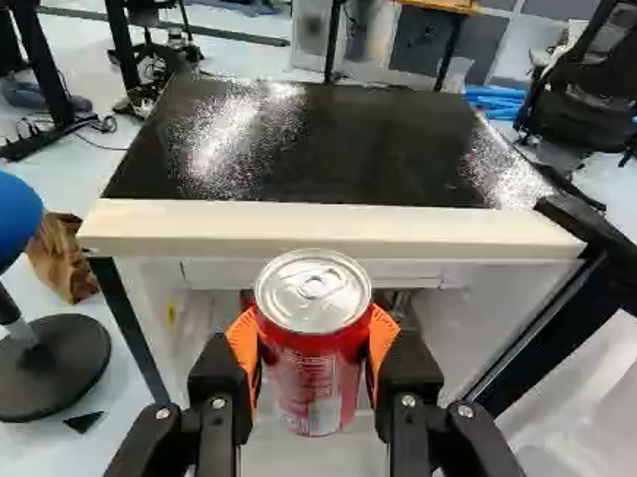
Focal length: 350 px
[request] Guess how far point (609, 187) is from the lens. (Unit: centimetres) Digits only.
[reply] 224.1
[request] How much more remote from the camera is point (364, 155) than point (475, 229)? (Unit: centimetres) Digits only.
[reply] 8.8
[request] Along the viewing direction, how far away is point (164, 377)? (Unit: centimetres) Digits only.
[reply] 40.5
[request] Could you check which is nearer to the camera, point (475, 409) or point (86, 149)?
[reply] point (475, 409)
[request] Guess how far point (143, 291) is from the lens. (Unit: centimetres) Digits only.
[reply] 30.9
